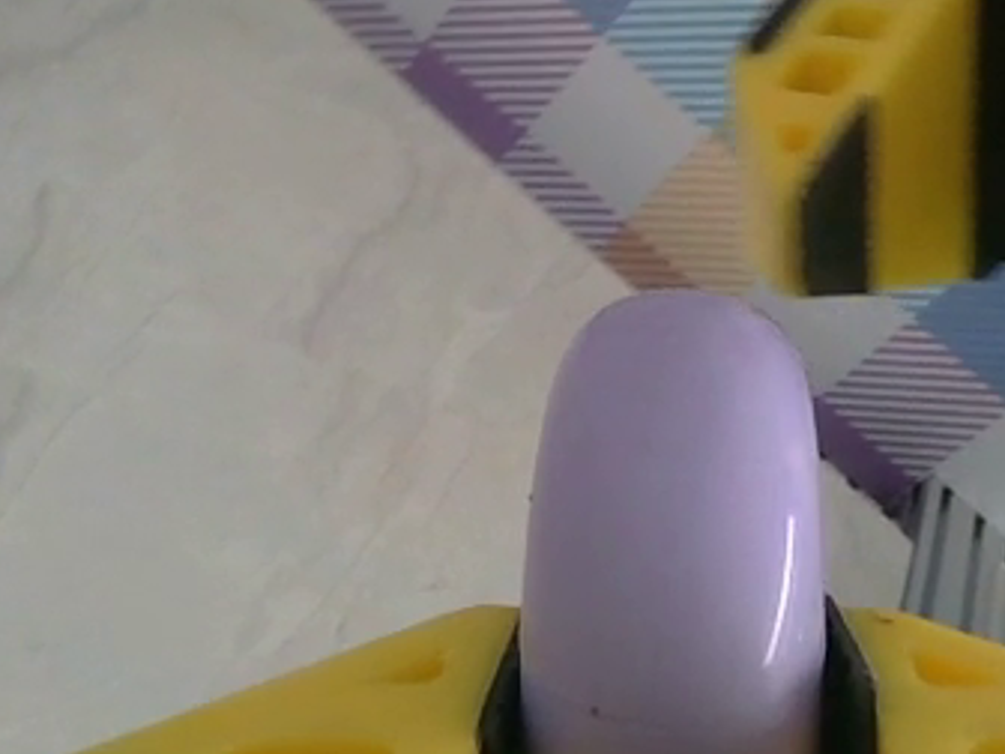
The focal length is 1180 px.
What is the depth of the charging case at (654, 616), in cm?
7.4
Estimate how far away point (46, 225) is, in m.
0.480
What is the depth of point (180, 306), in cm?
49.6
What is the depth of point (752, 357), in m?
0.083
